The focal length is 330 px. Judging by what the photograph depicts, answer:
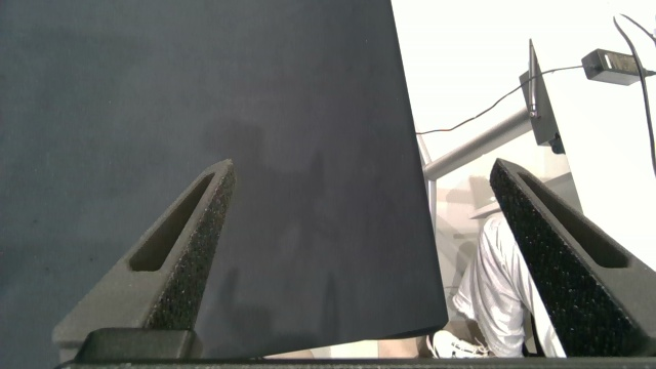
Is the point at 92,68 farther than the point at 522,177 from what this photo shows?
Yes

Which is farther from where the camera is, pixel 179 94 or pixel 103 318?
pixel 179 94

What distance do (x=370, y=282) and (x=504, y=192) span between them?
0.932 ft

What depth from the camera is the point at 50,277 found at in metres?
0.292

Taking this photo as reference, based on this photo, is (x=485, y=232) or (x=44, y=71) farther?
(x=485, y=232)

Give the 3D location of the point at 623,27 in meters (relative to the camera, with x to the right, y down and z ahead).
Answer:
(0.619, -0.337, 0.705)

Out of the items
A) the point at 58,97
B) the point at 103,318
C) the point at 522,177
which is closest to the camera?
the point at 103,318

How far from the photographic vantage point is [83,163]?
1.067 ft

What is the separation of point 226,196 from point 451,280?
4.060ft

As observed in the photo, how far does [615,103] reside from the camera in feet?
2.052

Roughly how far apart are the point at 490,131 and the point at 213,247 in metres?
0.874

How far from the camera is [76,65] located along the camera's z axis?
349 millimetres

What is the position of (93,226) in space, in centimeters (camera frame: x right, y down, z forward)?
(-22.6, 3.9, 31.3)

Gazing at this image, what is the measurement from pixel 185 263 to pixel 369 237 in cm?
32.2

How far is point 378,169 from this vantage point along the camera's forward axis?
42.0 centimetres

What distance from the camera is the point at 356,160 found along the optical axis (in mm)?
414

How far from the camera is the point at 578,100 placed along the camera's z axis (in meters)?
0.602

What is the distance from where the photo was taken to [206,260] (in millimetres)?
97

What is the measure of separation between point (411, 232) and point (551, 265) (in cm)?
32.4

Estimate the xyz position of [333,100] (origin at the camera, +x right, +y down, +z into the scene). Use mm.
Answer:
(1, -109, 429)

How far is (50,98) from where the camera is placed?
333 mm

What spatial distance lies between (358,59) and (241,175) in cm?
23.2

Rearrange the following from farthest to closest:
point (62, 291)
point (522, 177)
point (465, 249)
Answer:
1. point (465, 249)
2. point (62, 291)
3. point (522, 177)
